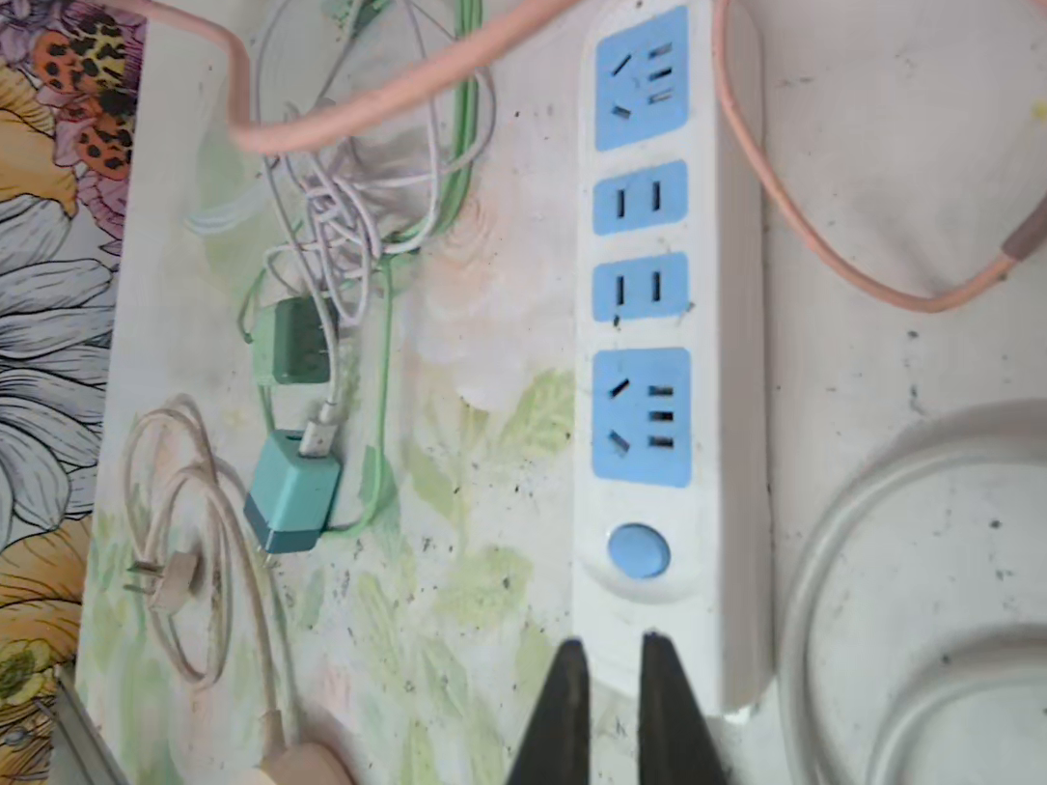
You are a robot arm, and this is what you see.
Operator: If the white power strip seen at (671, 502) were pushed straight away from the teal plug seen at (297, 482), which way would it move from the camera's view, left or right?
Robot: Right.
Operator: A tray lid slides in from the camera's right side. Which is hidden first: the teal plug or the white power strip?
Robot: The white power strip.
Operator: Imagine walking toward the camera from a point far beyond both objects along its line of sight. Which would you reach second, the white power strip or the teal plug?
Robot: The white power strip.
